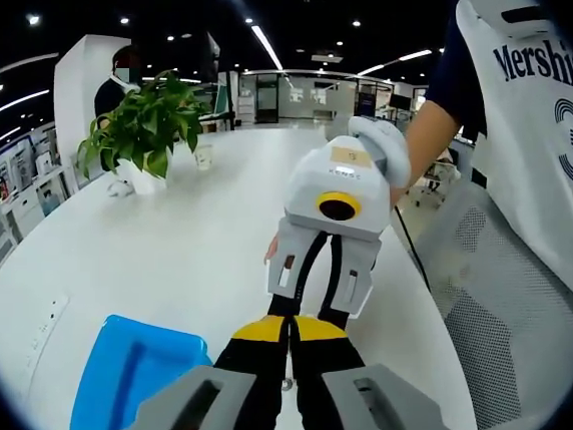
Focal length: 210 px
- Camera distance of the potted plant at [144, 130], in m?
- about 0.397 metres
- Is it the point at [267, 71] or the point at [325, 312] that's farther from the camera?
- the point at [267, 71]
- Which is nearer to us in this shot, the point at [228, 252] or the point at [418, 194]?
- the point at [228, 252]
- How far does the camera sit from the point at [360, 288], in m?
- about 0.148 metres
